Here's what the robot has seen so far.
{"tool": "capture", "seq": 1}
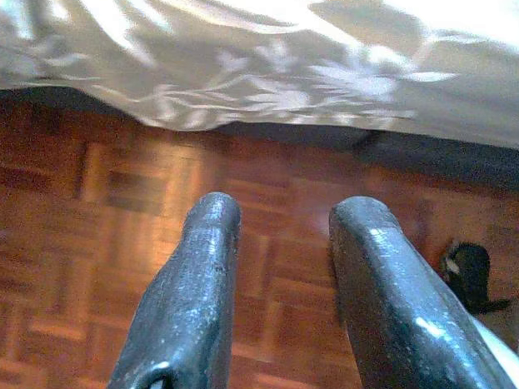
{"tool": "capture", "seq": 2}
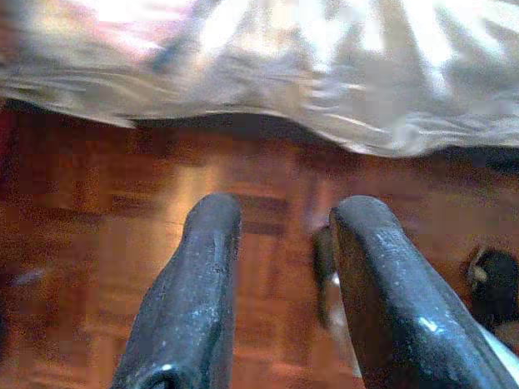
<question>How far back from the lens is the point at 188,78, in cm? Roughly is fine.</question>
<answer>30 cm or so.</answer>
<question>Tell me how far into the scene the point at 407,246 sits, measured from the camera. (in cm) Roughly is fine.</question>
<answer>Maybe 7 cm.</answer>
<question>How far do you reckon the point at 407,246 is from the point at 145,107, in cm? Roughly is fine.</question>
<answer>They're about 37 cm apart.</answer>
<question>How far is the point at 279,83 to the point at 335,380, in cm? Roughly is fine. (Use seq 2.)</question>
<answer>Best guess: 65 cm.</answer>
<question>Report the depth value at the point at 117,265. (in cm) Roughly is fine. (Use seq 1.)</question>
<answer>Depth: 75 cm.</answer>
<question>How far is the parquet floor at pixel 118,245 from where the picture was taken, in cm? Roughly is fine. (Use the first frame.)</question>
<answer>Depth: 75 cm.</answer>
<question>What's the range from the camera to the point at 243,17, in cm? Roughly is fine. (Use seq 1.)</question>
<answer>Around 27 cm.</answer>
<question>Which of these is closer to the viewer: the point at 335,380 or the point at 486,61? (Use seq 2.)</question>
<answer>The nearer one is the point at 486,61.</answer>
